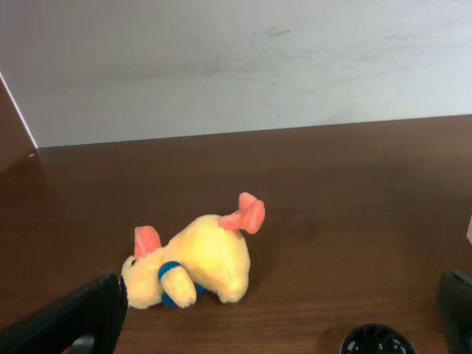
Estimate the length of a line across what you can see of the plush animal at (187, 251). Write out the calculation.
True size ≈ 11.6 cm
Edges: (127, 258), (245, 246)
Apparent size = sqrt((245 - 127)^2 + (258 - 246)^2) = 119 px
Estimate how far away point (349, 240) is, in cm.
34.8
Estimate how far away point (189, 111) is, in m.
0.614
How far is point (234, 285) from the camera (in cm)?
28.7
